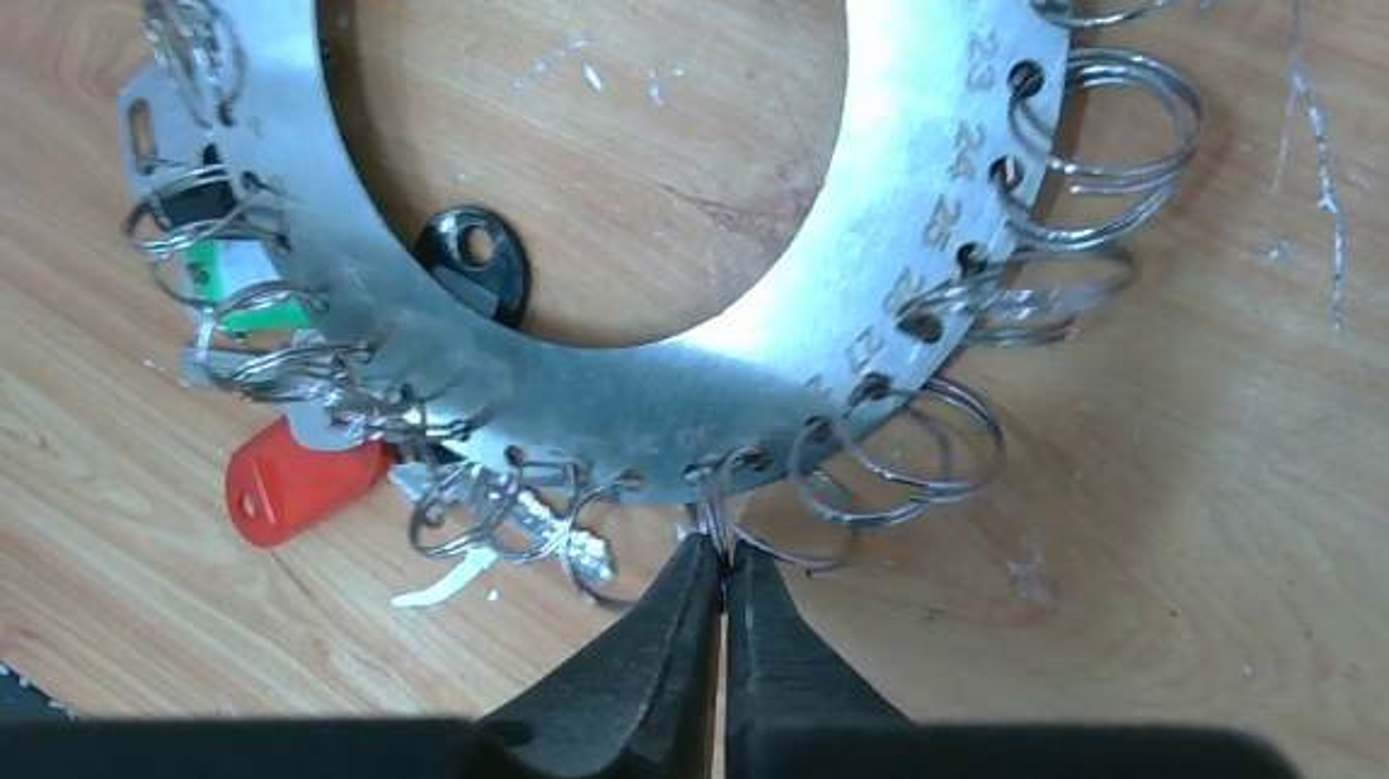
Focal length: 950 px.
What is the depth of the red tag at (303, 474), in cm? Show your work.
Physical size: about 2.1 cm
Endpoints: (273, 423), (328, 517)
Size in the image = sqrt((328 - 273)^2 + (517 - 423)^2) = 109 px
Depth = focal length * physical size / size in the image = 950 * 2.1 / 109 = 18.3 cm
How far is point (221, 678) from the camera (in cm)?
22.3
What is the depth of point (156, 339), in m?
0.20
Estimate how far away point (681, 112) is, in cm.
14.0
